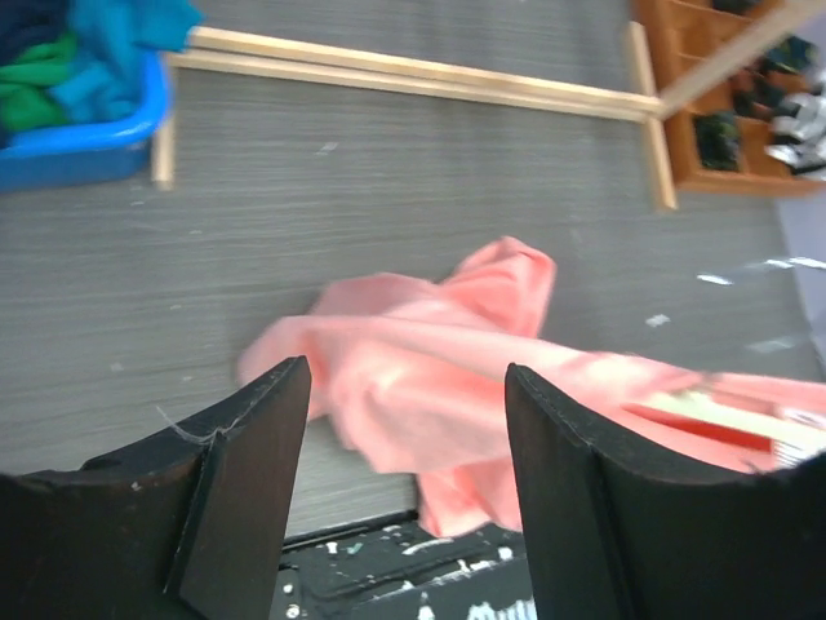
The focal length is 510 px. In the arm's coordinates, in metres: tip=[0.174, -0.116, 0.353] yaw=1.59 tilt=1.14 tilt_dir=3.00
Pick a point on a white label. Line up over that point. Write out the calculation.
White label: pixel (784, 452)
Going straight down, the gripper lands at: (290, 411)
Error right in the picture ≈ 0.192 m
Error up in the picture ≈ -0.028 m
Picture right, in the arm's axes = (cos(yaw), sin(yaw)) = (cos(1.59), sin(1.59)) = (-0.019, 1.000)
Picture up, in the arm's axes = (-sin(yaw), cos(yaw)) = (-1.000, -0.019)
Move = error right × picture right + error up × picture up = 0.192 × (-0.019, 1.000) + (-0.028) × (-1.000, -0.019) = (0.024, 0.193) m
Goal = tip + move = (0.174, -0.116) + (0.024, 0.193) = (0.198, 0.077) m
Length of the move = √(0.024² + 0.193²) = 0.194 m
Already lined up (within 0.02 m)? 0.194 ≥ 0.02, so no
